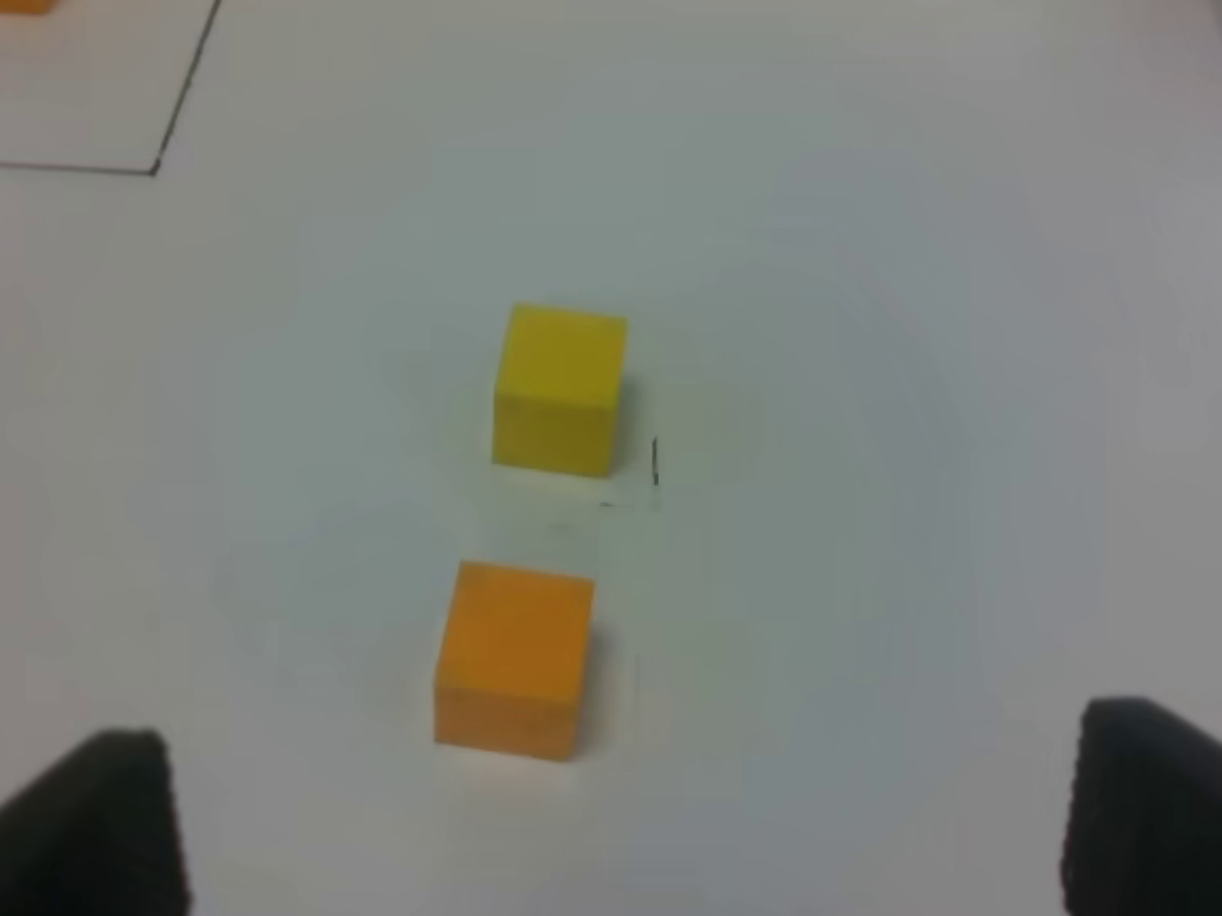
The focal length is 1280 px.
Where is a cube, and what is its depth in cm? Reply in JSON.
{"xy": [558, 387], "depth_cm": 42.4}
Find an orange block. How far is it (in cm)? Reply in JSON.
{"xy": [516, 636], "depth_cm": 36.7}
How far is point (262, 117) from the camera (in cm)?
56.2
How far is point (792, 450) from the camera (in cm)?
46.8
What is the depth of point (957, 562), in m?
0.444
